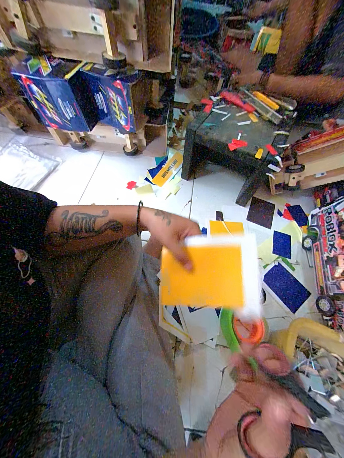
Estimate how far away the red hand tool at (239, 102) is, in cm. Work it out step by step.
Opposite edges: (220, 92), (255, 110)
Physical span across the view: about 13.0 cm
Apparent span = sqrt((255 - 220)^2 + (110 - 92)^2) = 39 px
Focal length: about 150 px
Depth = focal length * physical span / apparent span = 150 * 13.0 / 39 = 50.0 cm
